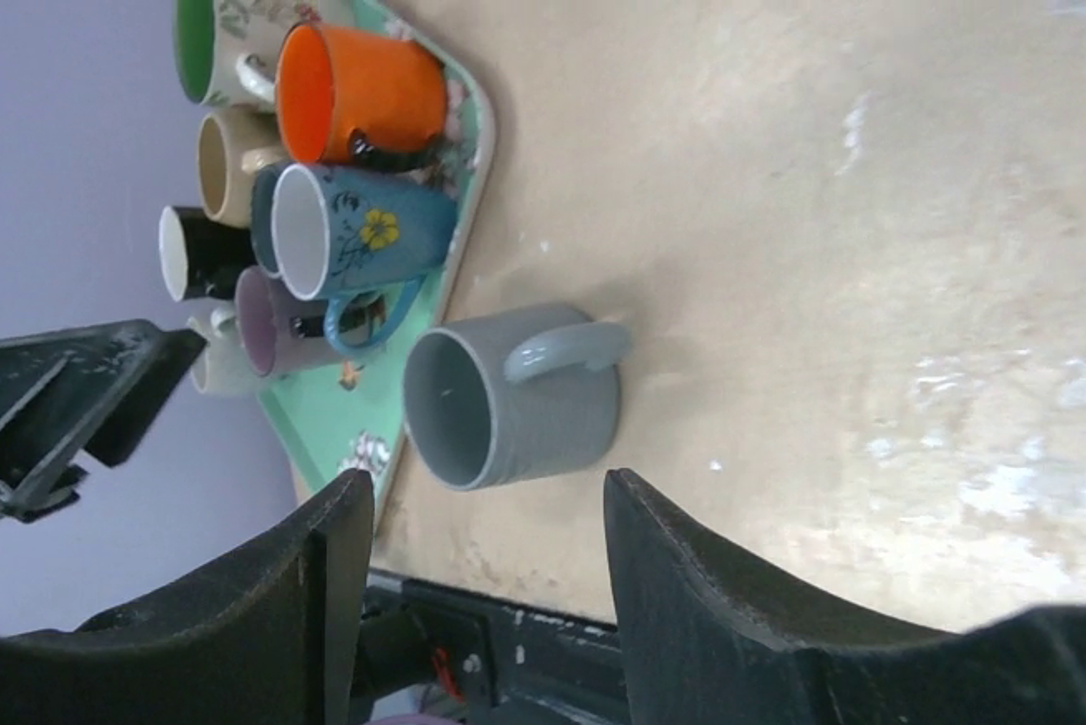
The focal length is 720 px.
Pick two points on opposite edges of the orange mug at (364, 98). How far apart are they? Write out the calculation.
True span ≈ 11.6 cm
Opposite edges: (275, 88), (446, 108)
Span in the image = √((446 - 275)² + (108 - 88)²) = 172 px
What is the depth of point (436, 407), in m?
0.42
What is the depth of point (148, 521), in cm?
75.6
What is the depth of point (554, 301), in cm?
43.1
